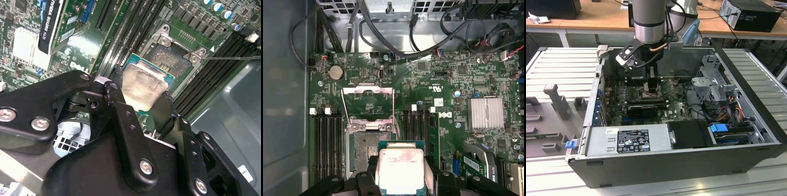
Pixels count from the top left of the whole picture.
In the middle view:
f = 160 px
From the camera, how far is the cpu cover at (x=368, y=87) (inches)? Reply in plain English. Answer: The range from the camera to the cpu cover at (x=368, y=87) is 8.9in.
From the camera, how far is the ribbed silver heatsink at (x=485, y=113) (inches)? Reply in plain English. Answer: The range from the camera to the ribbed silver heatsink at (x=485, y=113) is 8.6in.
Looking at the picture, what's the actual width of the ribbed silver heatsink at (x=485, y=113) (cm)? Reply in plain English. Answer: Width-wise, the ribbed silver heatsink at (x=485, y=113) comes in at 4.7cm.
